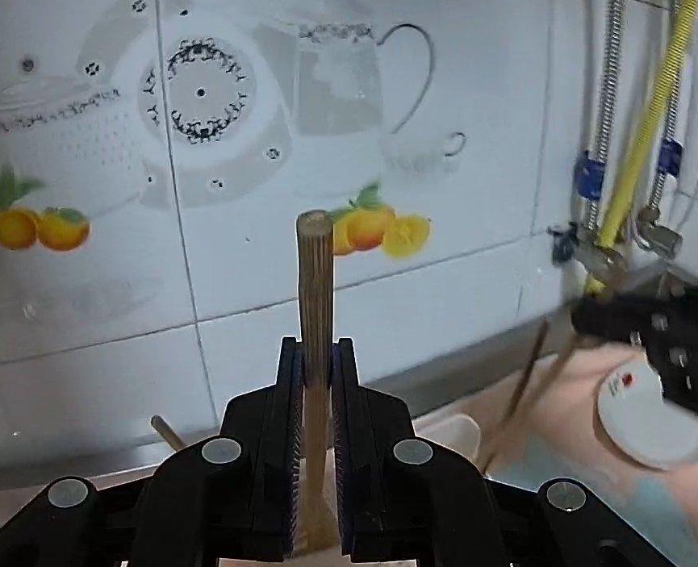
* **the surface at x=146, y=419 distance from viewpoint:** 38cm
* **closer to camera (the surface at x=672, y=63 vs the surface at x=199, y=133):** The surface at x=199, y=133
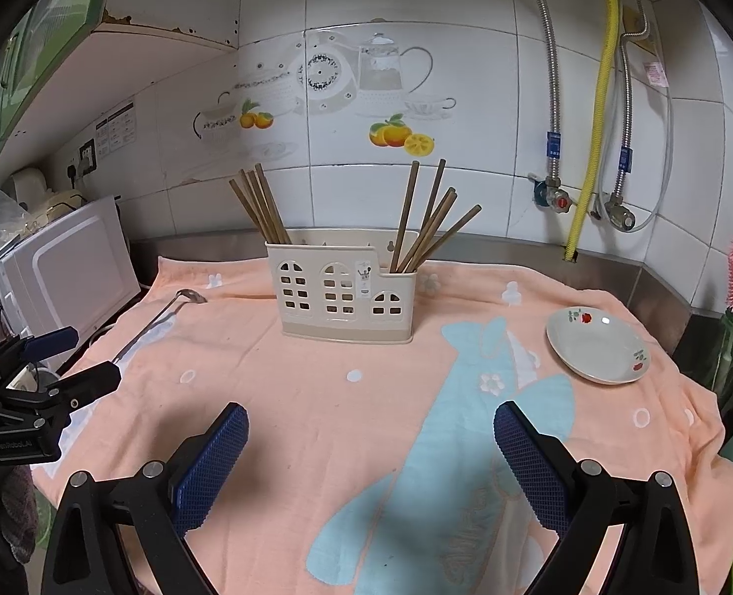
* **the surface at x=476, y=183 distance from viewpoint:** 44cm
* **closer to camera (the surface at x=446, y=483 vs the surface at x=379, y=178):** The surface at x=446, y=483
